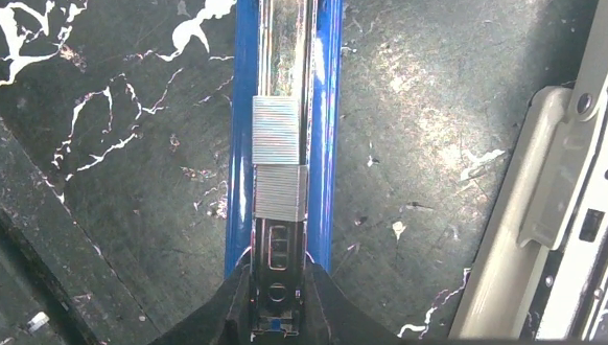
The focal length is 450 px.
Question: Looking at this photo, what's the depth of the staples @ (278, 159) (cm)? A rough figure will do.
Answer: Estimated at 13cm.

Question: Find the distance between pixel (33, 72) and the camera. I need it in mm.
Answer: Roughly 159mm.

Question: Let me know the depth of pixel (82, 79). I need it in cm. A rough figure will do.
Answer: Approximately 16cm.

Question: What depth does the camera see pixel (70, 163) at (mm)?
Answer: 162mm or so.

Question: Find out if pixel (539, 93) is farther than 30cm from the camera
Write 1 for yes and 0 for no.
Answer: 0

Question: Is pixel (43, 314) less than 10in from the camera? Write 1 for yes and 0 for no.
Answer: 1

